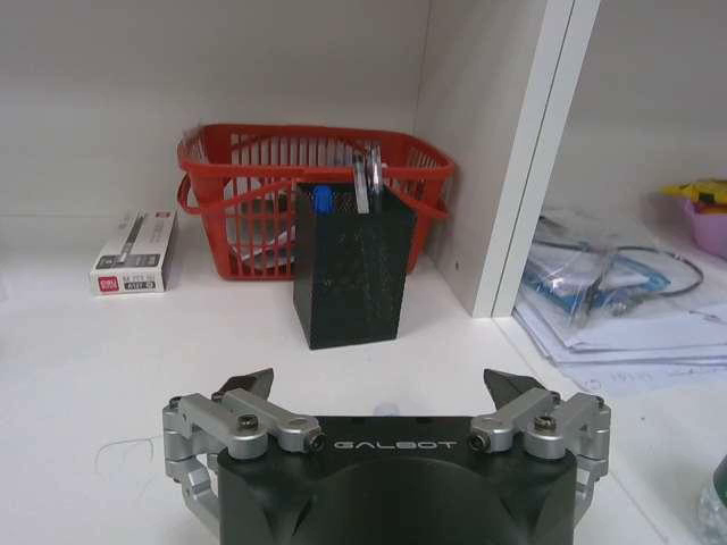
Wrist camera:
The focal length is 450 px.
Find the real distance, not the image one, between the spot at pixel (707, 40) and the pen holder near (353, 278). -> About 58.5 cm.
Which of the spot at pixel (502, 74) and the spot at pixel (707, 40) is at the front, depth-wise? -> The spot at pixel (502, 74).
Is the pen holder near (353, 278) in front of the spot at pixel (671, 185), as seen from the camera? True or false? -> True.
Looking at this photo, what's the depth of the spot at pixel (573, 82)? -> About 31.0 cm.
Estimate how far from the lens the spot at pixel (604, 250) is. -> About 41.9 cm.
